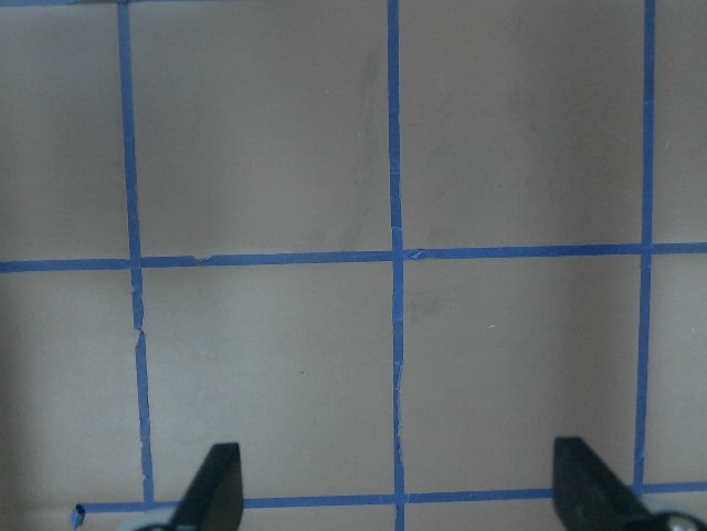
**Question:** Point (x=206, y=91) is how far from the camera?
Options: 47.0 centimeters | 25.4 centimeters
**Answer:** 47.0 centimeters

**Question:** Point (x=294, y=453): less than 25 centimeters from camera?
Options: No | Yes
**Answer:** No

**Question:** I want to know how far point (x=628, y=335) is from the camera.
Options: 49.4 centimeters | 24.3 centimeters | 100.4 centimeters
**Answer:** 49.4 centimeters

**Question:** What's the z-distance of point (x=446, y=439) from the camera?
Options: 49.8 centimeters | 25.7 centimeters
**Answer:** 49.8 centimeters

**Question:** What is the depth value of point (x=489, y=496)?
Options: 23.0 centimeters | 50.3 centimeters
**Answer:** 50.3 centimeters

